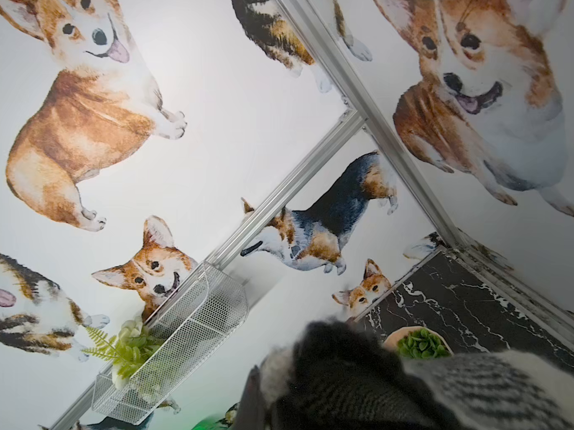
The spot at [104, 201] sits 538 mm from the camera.
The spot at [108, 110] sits 479 mm from the camera.
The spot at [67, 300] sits 604 mm from the camera.
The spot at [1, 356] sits 619 mm from the camera.
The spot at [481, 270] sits 649 mm from the camera.
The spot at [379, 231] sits 707 mm from the camera.
